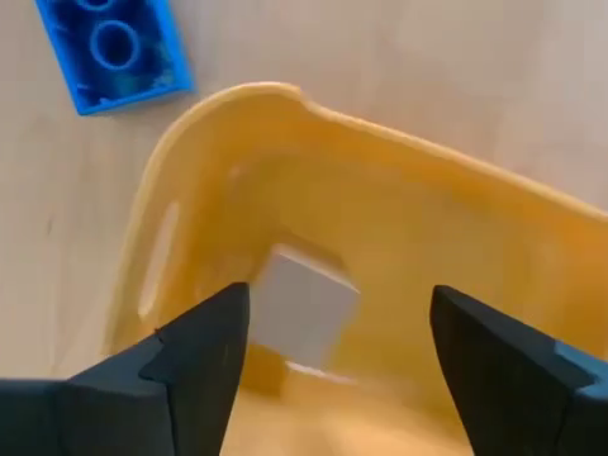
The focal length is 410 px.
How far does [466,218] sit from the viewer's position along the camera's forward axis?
159 millimetres

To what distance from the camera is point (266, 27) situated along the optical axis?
139 mm

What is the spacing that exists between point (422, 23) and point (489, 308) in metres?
0.10

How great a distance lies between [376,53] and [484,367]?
0.11 metres

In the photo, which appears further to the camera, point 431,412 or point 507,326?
point 431,412

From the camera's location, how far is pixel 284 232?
0.509 feet

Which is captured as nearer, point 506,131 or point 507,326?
point 507,326

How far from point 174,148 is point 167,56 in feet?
0.17

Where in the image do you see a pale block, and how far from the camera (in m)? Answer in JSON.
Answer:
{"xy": [303, 304], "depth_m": 0.135}

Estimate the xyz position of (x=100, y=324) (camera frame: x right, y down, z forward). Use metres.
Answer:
(-0.079, 0.038, 0.158)

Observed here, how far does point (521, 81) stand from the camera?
5.92 inches

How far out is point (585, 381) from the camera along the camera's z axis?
5.8 centimetres

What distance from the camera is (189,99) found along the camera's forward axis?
14.2cm

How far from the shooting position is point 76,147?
0.14 m

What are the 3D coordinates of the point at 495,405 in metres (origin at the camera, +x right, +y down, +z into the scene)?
(0.036, 0.033, 0.076)

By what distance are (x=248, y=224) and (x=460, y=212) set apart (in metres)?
0.08

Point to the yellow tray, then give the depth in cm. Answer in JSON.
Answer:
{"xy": [427, 217], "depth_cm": 15.8}

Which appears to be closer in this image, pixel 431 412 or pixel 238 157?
pixel 238 157

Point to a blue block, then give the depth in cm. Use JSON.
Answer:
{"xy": [113, 51], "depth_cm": 12.7}

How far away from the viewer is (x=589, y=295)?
0.509ft
